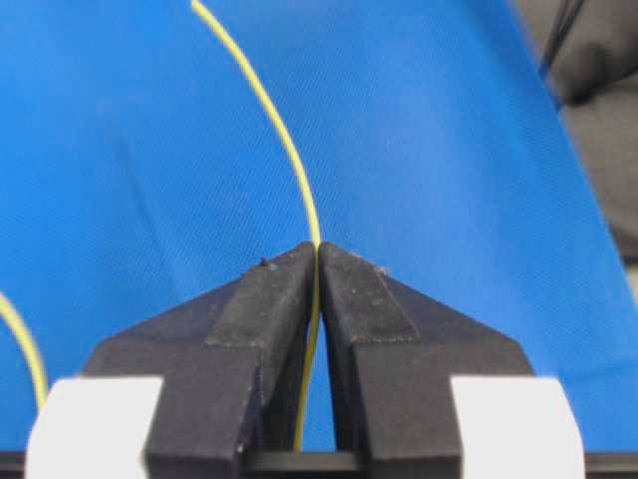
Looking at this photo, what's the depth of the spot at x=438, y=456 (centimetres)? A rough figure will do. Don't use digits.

Six centimetres

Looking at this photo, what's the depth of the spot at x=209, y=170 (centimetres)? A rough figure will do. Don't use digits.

Twenty-three centimetres

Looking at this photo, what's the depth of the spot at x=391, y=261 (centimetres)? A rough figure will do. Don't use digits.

Twenty-three centimetres

